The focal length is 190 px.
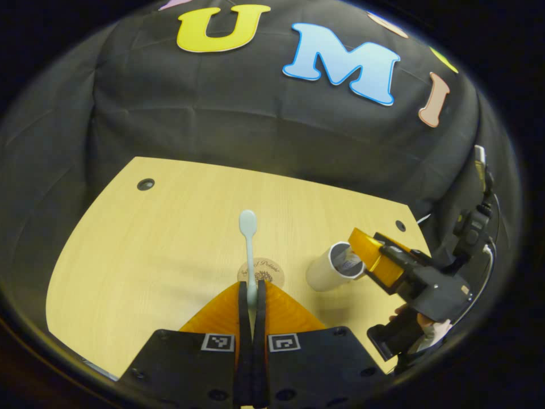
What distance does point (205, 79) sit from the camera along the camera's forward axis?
459mm

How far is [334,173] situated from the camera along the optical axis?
2.465 feet

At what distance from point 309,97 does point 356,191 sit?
526 millimetres

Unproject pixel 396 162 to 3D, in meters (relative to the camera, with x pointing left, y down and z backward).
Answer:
(-0.566, -0.214, -0.662)

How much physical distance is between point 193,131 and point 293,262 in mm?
631

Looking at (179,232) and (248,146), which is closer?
(179,232)

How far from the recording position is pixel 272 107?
556 mm

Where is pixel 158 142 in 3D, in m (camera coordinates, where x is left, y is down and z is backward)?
(0.476, -0.308, -0.619)

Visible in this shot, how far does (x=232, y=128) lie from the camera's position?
610 mm

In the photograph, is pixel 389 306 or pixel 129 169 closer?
pixel 389 306

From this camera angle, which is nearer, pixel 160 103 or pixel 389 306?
pixel 389 306

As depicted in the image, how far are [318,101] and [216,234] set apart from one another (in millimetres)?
593

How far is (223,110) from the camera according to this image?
1.829 feet

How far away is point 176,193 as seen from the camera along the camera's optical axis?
492mm

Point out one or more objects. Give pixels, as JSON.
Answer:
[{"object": "pale-blue plastic toothbrush", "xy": [248, 238]}, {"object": "round printed coaster", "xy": [261, 272]}]

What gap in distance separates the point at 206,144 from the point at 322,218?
0.536 meters

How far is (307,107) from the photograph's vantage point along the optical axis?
0.550 meters

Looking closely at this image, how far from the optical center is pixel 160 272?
1.025 ft
